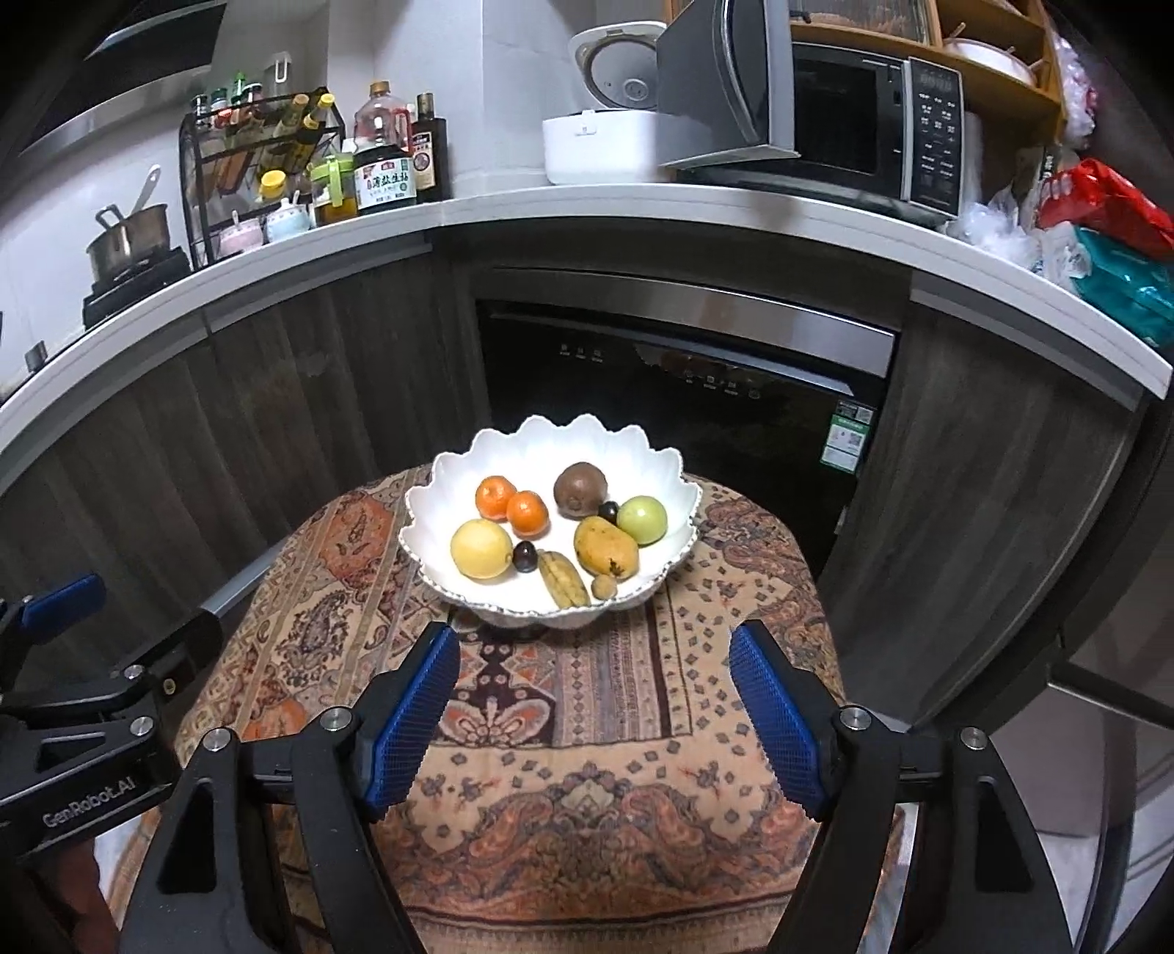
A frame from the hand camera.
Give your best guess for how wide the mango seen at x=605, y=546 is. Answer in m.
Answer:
0.047
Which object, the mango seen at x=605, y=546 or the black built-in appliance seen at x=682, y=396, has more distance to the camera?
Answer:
black built-in appliance
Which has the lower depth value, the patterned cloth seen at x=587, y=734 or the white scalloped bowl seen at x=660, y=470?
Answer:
patterned cloth
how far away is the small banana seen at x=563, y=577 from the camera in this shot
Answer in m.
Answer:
0.381
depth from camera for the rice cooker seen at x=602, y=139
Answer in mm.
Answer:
596
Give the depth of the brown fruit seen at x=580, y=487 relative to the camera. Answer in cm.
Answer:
45.8
